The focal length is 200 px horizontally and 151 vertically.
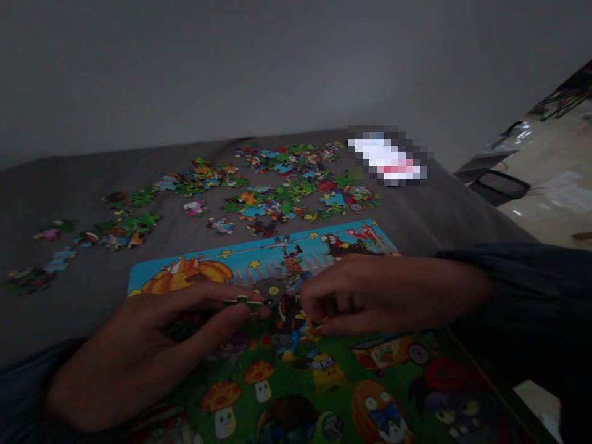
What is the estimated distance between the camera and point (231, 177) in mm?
311

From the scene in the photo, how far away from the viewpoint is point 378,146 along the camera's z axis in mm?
361

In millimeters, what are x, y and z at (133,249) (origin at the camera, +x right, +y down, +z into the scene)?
(-191, 44, 231)

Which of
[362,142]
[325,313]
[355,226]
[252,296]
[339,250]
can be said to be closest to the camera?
[252,296]

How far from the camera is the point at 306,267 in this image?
22.3cm

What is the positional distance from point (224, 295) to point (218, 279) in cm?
8.7

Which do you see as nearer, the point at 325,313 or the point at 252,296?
the point at 252,296

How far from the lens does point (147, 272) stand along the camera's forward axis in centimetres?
21.1

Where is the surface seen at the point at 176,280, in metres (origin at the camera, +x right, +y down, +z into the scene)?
(-0.125, 0.082, 0.206)

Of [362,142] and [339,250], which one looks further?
[362,142]

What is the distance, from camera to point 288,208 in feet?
0.917

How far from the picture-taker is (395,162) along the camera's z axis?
0.346 m

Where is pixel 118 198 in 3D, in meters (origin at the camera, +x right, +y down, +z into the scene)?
(-0.241, -0.043, 0.268)

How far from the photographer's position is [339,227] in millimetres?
265

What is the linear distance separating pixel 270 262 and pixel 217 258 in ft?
0.203

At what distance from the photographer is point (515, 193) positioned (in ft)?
3.231

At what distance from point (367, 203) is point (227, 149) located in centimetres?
27.1

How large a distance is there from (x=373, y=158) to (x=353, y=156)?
0.124ft

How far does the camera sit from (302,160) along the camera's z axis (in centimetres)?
34.5

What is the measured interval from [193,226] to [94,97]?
1.553 ft

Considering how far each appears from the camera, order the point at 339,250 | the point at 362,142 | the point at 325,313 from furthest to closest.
the point at 362,142 → the point at 339,250 → the point at 325,313

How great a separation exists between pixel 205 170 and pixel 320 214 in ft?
0.666

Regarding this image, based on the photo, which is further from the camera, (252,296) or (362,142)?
(362,142)
